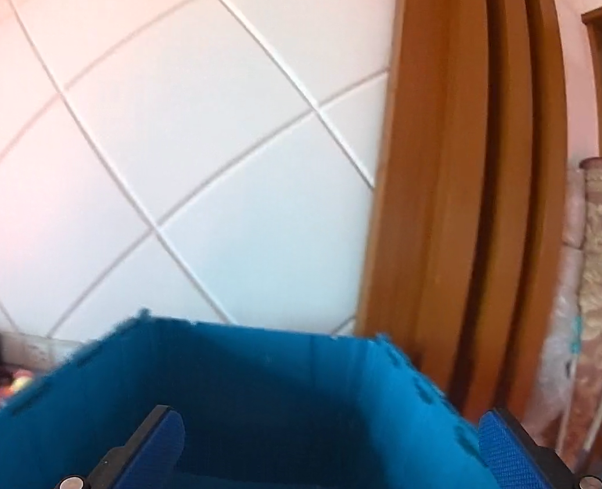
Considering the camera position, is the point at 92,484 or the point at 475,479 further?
the point at 475,479

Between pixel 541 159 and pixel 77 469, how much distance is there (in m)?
1.02

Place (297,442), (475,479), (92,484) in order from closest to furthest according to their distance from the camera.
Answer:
(92,484) < (475,479) < (297,442)

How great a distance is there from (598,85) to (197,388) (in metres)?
1.63

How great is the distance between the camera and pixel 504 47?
0.68 meters

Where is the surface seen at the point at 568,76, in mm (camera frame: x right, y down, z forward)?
(888, -637, 889)

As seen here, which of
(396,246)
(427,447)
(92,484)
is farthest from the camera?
(396,246)

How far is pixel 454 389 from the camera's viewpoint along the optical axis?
2.318 ft

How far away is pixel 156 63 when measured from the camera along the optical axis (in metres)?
0.69

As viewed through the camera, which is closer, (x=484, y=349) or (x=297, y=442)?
(x=297, y=442)

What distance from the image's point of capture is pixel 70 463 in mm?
246

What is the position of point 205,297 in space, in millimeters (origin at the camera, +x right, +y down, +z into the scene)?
(-199, 105, 727)

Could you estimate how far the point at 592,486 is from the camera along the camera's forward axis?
0.156 ft

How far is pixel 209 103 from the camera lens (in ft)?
2.34

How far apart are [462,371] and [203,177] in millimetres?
698

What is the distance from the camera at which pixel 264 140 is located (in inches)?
29.05

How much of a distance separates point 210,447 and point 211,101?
68.0 centimetres

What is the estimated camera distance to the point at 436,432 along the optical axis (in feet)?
0.95

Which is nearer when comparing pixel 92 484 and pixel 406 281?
pixel 92 484

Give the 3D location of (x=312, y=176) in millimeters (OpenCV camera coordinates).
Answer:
(24, -145, 759)

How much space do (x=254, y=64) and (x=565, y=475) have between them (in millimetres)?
829

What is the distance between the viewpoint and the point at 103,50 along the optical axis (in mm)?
659

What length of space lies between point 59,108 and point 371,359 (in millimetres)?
848
